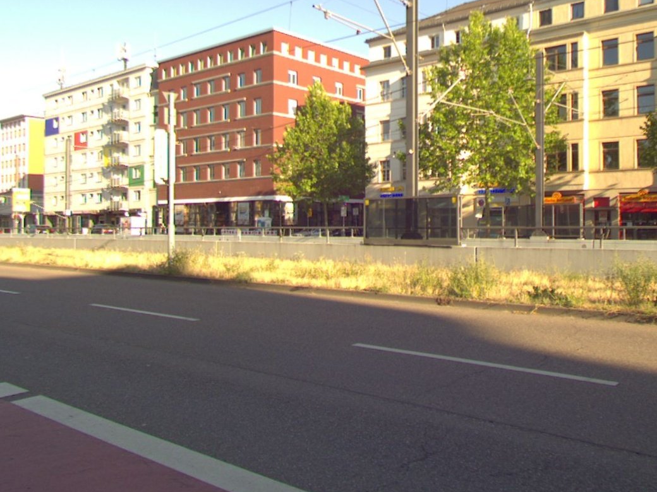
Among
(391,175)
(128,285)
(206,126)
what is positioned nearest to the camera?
(128,285)

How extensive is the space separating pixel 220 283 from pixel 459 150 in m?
28.6

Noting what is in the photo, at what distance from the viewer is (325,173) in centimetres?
4712

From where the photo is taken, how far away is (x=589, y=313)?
27.2 feet

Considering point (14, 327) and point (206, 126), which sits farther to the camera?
point (206, 126)

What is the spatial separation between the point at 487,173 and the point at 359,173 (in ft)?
39.2

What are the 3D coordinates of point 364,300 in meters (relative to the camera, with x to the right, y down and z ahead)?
(0.63, 0.91, 10.91)

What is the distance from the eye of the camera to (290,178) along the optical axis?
164 feet

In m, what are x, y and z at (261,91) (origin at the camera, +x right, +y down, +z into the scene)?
(-6.65, -15.25, 64.08)

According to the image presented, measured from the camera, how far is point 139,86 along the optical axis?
7979 centimetres

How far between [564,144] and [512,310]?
3093cm

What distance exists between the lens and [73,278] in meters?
16.8

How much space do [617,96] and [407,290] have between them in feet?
116

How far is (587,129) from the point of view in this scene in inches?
1615

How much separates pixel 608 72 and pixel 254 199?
1455 inches

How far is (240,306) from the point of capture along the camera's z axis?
1057cm

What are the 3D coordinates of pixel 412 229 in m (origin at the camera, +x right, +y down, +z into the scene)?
(2.17, -0.40, 15.99)

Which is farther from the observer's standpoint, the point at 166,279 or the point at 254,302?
the point at 166,279

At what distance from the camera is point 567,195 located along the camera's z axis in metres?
42.3

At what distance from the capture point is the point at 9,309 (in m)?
11.2

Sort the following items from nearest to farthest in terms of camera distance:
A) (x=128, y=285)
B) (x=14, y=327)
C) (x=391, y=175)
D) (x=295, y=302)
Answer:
1. (x=14, y=327)
2. (x=295, y=302)
3. (x=128, y=285)
4. (x=391, y=175)

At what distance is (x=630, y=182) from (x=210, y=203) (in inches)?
1767

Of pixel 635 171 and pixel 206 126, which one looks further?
pixel 206 126
